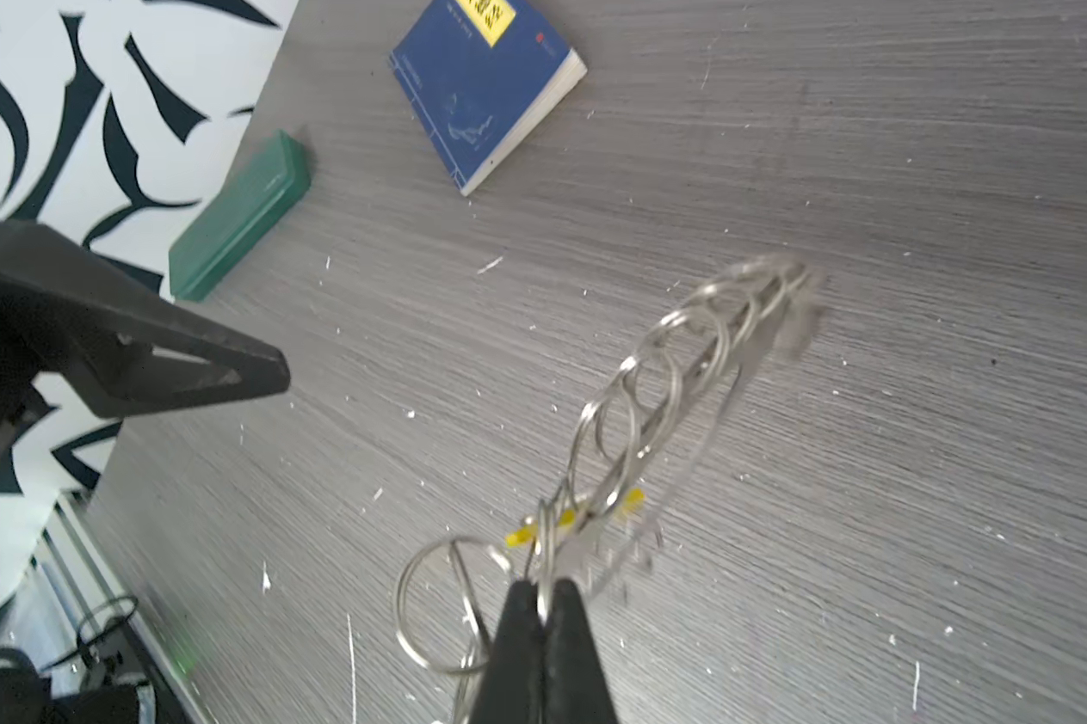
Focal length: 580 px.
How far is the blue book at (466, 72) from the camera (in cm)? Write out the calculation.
Physical size ≈ 12.9 cm
Edge pixels: (419, 120), (533, 7)
Size in pixels = √((533 − 419)² + (120 − 7)²) = 161 px
Distance = focal length × physical size ÷ size in pixels = 580 × 12.9 ÷ 161 = 46.5 cm
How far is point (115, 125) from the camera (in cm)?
63.9
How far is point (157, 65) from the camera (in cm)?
65.7
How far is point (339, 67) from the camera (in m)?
0.610
